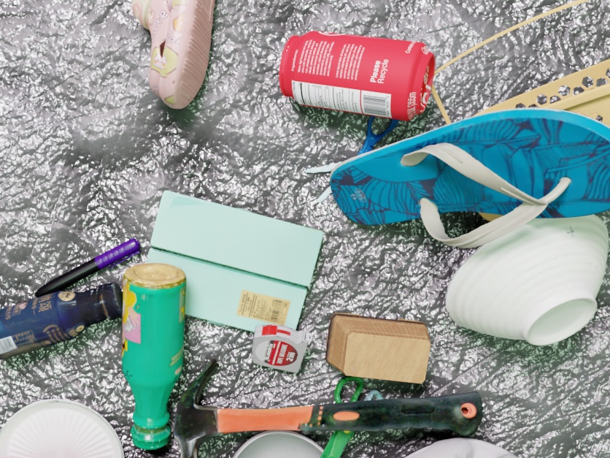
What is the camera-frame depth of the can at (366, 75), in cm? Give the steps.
Edge pixels: (280, 63), (432, 81)
True span parallel to the image plane ≈ 15.4 cm
Span in the image = √((432 - 280)² + (81 - 63)²) = 153 px
Focal length ≈ 670 px
Distance from the camera = focal length · true span / span in the image = 670 · 15.4 / 153 = 67.4 cm
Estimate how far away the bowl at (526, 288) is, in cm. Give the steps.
Edge pixels: (449, 281), (602, 281)
True span parallel to the image plane ≈ 15.5 cm
Span in the image = 602 - 449 = 153 px
Distance from the camera = focal length · true span / span in the image = 670 · 15.5 / 153 = 67.9 cm
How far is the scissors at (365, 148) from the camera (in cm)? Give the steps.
Edge pixels: (395, 119), (312, 203)
True span parallel to the image plane ≈ 13.0 cm
Span in the image = √((395 - 312)² + (203 - 119)²) = 118 px
Distance from the camera = focal length · true span / span in the image = 670 · 13.0 / 118 = 73.8 cm
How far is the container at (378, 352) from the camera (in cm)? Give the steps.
Edge pixels: (327, 341), (429, 353)
True span parallel to the image plane ≈ 11.5 cm
Span in the image = √((429 - 327)² + (353 - 341)²) = 103 px
Distance from the camera = focal length · true span / span in the image = 670 · 11.5 / 103 = 74.8 cm
